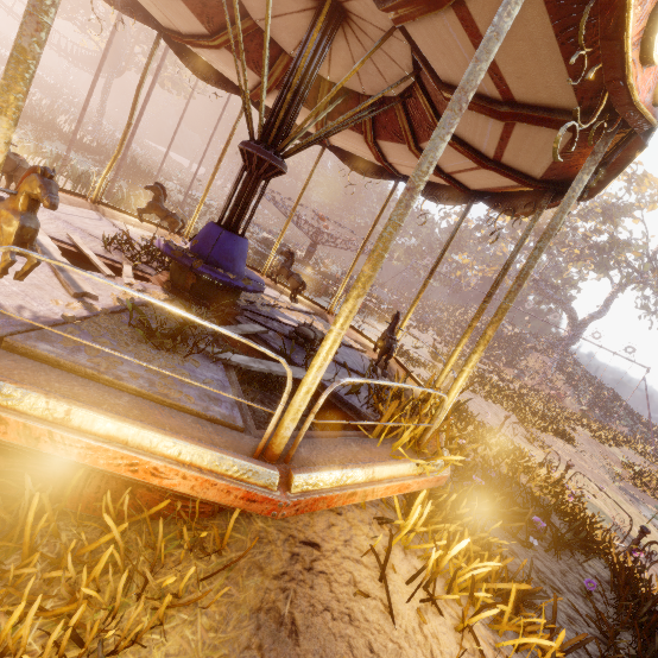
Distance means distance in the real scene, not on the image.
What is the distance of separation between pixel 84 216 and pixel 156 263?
1715 mm

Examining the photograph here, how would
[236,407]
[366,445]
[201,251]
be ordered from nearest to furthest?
[236,407]
[366,445]
[201,251]

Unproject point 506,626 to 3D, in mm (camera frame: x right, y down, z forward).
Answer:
(1308, 2184, 2905)

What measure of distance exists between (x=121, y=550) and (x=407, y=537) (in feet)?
7.41

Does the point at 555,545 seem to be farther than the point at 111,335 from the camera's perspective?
Yes

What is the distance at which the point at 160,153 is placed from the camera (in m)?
61.7

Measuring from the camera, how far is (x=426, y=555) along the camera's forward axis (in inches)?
118

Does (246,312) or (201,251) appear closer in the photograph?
(201,251)

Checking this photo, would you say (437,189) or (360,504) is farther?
(437,189)

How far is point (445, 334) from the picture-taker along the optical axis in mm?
41855

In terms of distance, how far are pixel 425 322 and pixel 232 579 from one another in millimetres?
40574

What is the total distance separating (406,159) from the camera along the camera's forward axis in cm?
668

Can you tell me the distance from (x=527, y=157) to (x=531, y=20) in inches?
83.3

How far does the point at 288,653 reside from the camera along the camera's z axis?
2.06 metres

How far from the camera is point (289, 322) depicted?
655cm

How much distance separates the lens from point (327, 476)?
8.20ft

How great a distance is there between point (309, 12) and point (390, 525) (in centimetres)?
631

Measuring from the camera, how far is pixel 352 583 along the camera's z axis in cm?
249

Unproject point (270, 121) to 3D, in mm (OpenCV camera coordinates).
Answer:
(-811, -2866, 5119)

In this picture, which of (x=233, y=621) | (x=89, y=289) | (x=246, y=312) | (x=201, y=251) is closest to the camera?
(x=233, y=621)

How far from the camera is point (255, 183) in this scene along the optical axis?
204 inches

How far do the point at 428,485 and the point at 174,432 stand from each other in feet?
7.72

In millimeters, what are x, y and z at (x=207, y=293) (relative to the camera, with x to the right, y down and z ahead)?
(-1644, -480, 5111)
